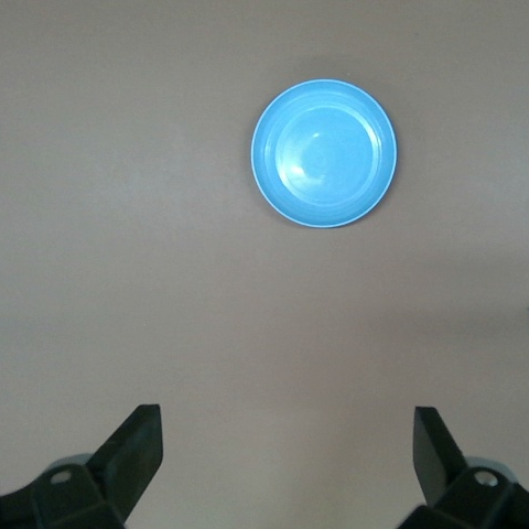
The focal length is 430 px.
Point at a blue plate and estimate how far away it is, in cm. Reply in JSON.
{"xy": [324, 142], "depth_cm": 60.0}
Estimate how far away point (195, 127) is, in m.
0.608
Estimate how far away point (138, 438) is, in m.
0.131
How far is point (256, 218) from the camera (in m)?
0.621
